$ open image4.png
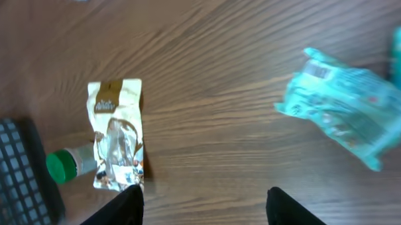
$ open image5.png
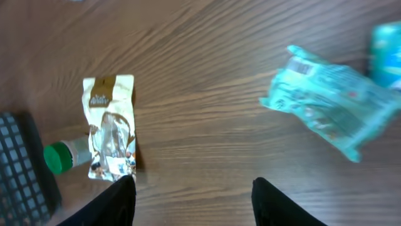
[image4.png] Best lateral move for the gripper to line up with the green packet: right.
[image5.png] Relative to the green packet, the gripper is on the left.
